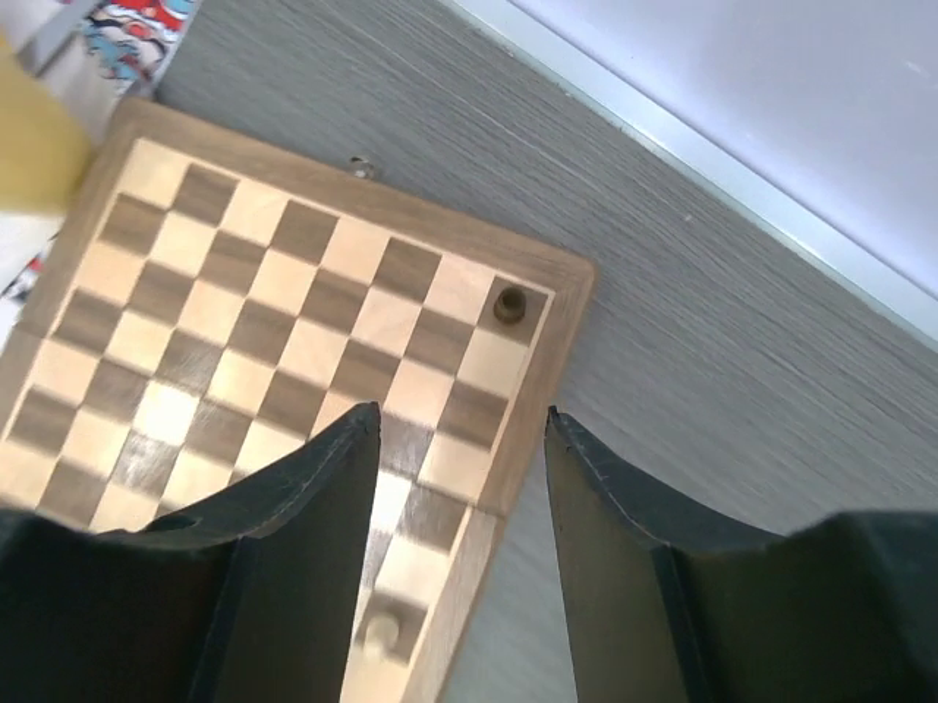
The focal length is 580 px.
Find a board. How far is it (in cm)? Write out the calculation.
Location: (236, 292)
Opposite edges: (24, 310), (514, 499)
Size in the image = sqrt((514 - 24)**2 + (499 - 310)**2) = 525 px
Physical size ~ 28.7 cm
Distance from the camera = focal length * physical size / size in the image = 580 * 28.7 / 525 = 31.7 cm
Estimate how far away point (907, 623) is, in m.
0.033
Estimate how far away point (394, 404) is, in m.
0.304
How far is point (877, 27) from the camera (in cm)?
27.0
